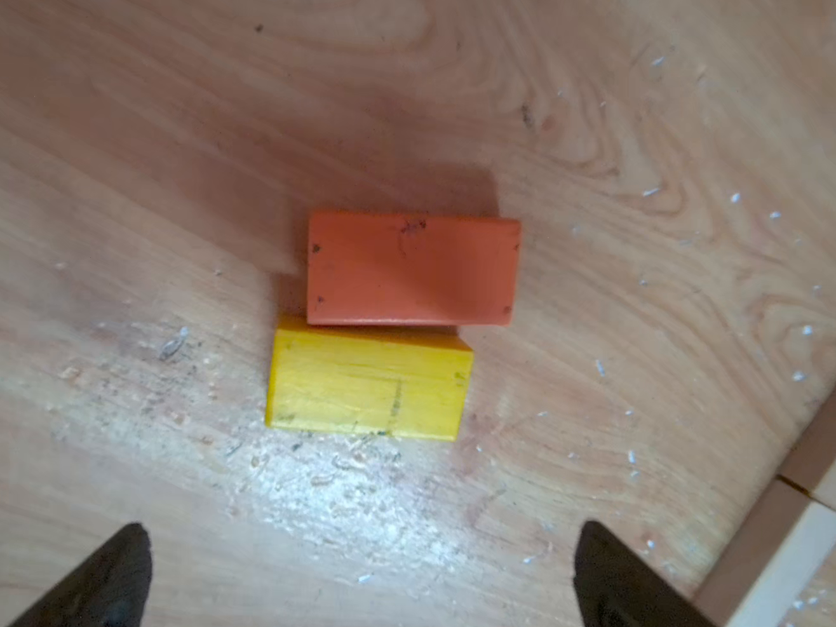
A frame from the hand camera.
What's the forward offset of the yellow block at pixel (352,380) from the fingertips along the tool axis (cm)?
roughly 3.9 cm
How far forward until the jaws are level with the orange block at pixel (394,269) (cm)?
roughly 4.8 cm
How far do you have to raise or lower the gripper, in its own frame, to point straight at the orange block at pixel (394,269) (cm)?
up: 4.2 cm
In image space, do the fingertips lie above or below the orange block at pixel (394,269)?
below
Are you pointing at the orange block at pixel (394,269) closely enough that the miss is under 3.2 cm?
no
